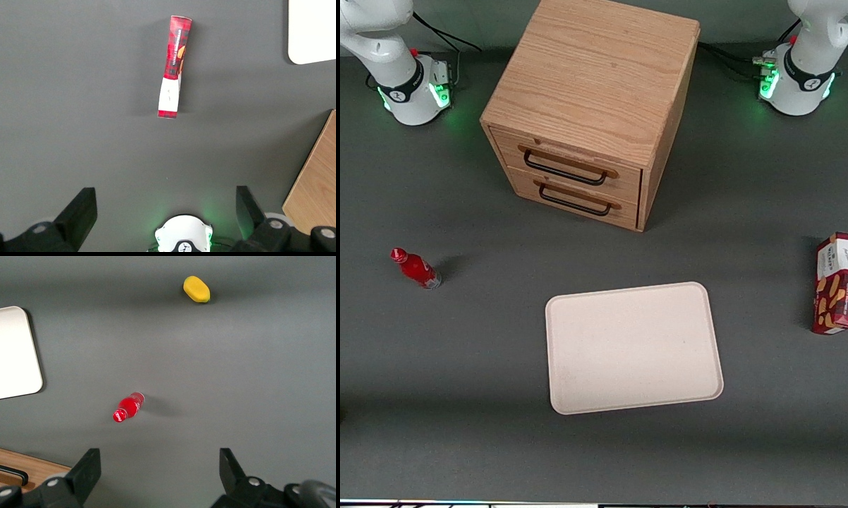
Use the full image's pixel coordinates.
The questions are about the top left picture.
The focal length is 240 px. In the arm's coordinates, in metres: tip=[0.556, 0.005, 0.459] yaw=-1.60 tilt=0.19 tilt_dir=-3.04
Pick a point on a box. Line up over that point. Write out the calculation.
Box: pixel (173, 66)
Going straight down, the gripper lands at: (170, 78)
Gap right in the image ≈ 0.007 m
Gap up in the image ≈ 0.024 m
Image right, in the arm's axes = (cos(yaw), sin(yaw)) = (cos(-1.60), sin(-1.60)) = (-0.029, -1.000)
Image up, in the arm's axes = (-sin(yaw), cos(yaw)) = (1.000, -0.029)
Move = gap right × image right + gap up × image up = 0.007 × (-0.029, -1.000) + 0.024 × (1.000, -0.029) = (0.024, -0.008) m
Target = tip + move = (0.556, 0.005) + (0.024, -0.008) = (0.580, -0.003) m
Distance to move = √(0.024² + (-0.008)²) = 0.025 m
Lined up already (within 0.02 m)? 0.025 ≥ 0.02, so no
